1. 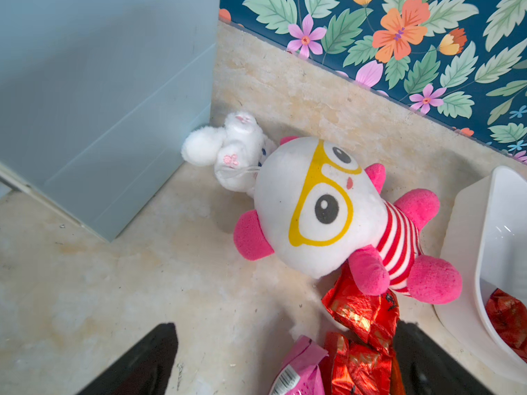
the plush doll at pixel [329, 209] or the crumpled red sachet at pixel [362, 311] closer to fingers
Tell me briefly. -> the plush doll
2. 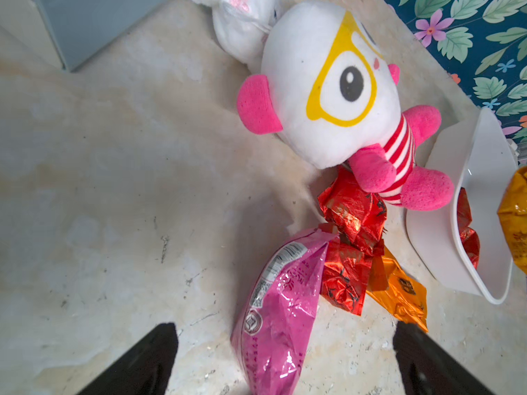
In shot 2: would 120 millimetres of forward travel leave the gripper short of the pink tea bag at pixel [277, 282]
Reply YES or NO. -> NO
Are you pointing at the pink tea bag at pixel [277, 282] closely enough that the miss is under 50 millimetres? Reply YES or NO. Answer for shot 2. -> YES
